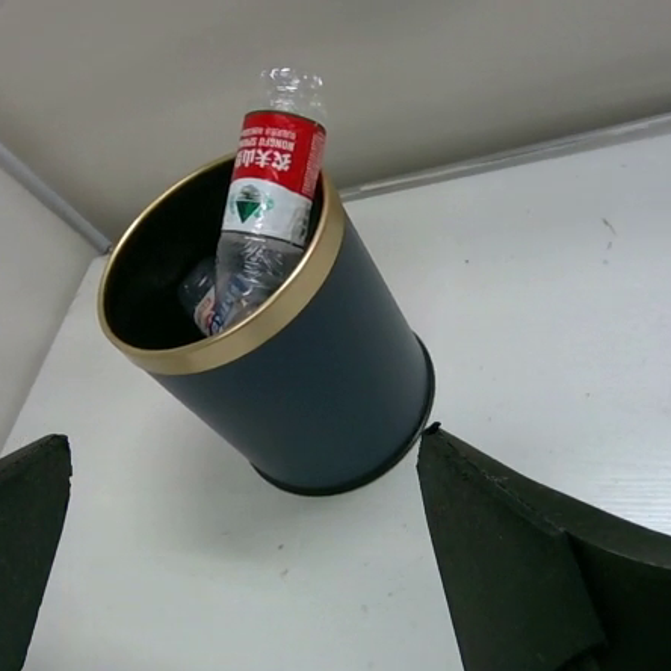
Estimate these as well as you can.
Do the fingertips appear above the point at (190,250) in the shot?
no
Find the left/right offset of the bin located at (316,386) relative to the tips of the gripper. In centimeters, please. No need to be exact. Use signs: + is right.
+5
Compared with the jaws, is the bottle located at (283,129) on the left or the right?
right
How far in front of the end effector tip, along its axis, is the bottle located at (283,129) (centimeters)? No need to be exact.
32
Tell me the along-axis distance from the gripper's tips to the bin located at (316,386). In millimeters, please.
209
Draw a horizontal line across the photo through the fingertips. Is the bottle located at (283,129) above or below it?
above
